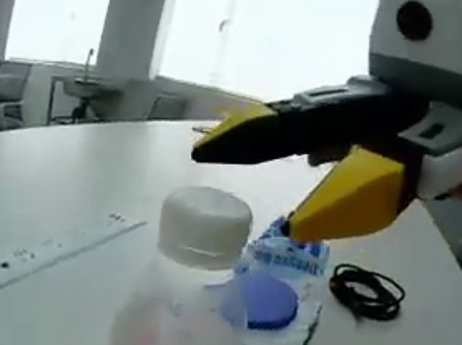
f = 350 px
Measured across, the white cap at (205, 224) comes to 3.0 centimetres.
